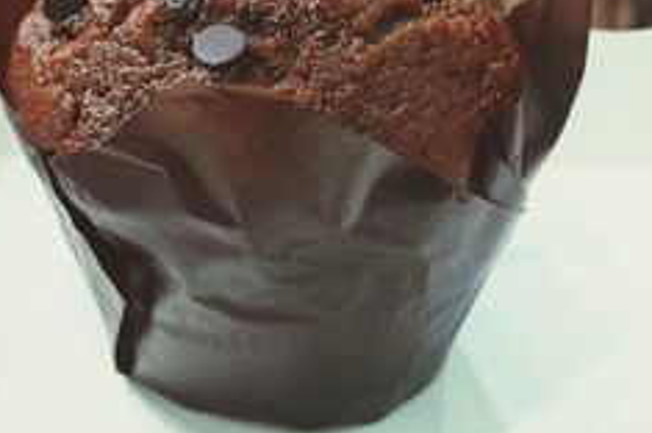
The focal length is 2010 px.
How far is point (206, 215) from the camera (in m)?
0.289
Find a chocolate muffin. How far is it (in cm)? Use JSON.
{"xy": [264, 20], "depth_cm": 30.2}
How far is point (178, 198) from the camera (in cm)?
28.8
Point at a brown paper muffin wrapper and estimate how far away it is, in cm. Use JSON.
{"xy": [287, 212], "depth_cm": 28.6}
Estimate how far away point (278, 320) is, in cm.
30.3
